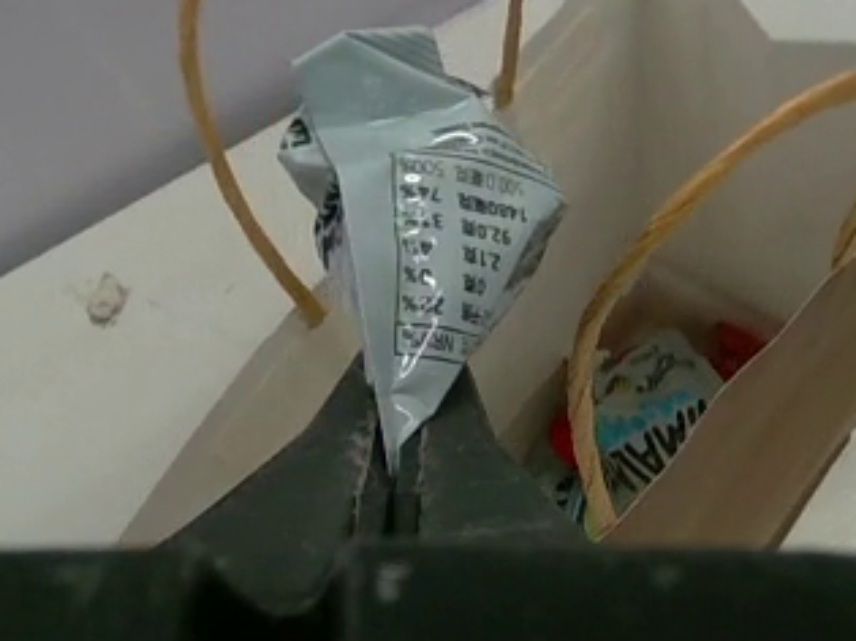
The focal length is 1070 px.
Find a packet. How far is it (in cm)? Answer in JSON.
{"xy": [436, 221], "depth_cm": 12.1}
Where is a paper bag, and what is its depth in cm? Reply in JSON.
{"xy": [642, 90], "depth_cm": 32.9}
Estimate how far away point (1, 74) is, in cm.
51.2
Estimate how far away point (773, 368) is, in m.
0.24
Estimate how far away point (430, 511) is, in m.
0.09
